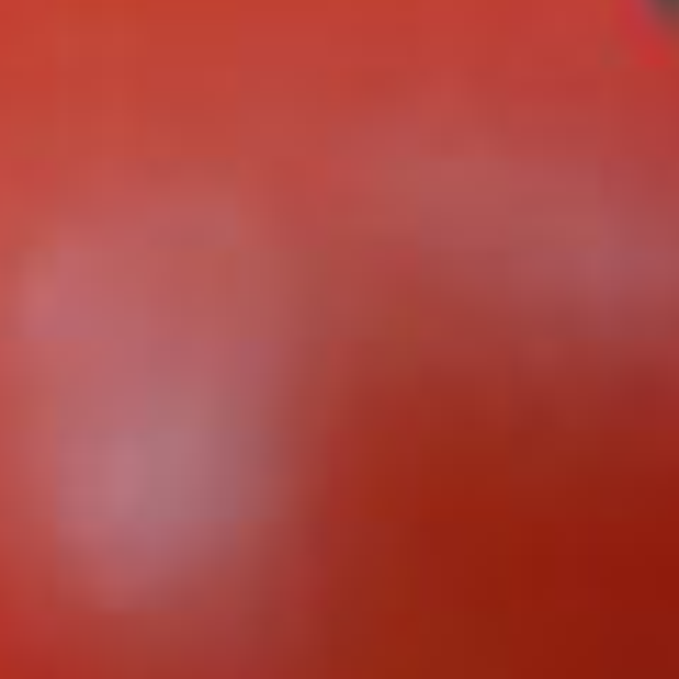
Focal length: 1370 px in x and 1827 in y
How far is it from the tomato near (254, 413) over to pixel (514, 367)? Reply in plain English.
The straight-line distance between the tomato near (254, 413) and pixel (514, 367) is 0.3 in.

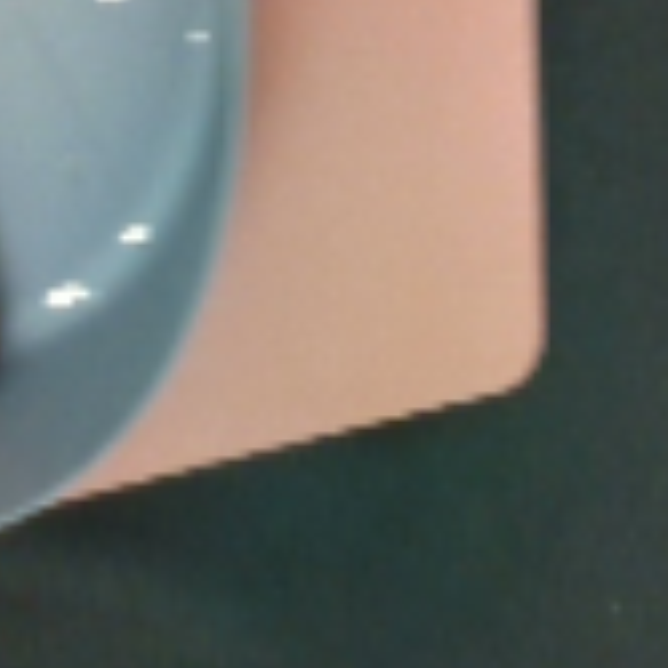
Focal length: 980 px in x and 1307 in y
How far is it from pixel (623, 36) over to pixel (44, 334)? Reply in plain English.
The straight-line distance between pixel (623, 36) and pixel (44, 334) is 5.2 in.

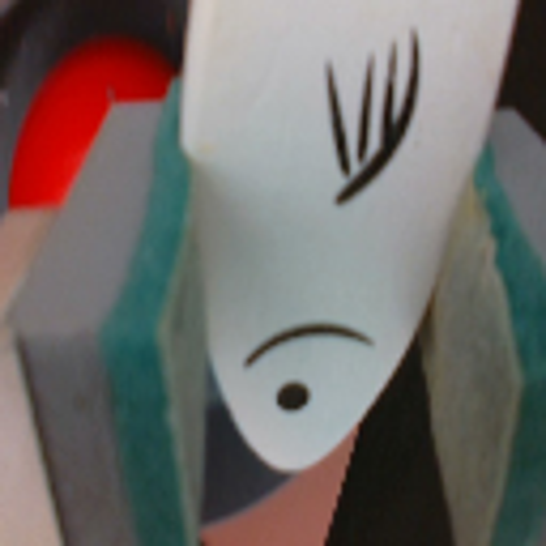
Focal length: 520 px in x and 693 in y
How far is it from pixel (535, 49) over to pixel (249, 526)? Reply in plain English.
The straight-line distance between pixel (535, 49) and pixel (249, 526) is 8.7 in.

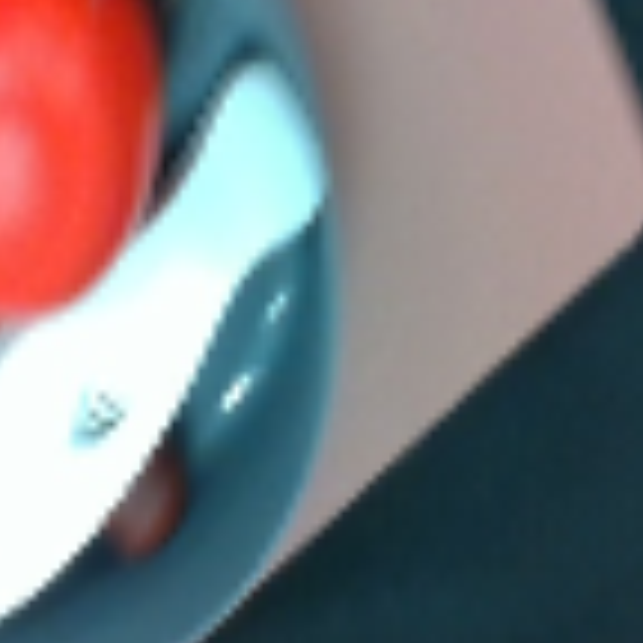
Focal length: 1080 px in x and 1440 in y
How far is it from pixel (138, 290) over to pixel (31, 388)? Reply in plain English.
The straight-line distance between pixel (138, 290) and pixel (31, 388) is 1.1 in.

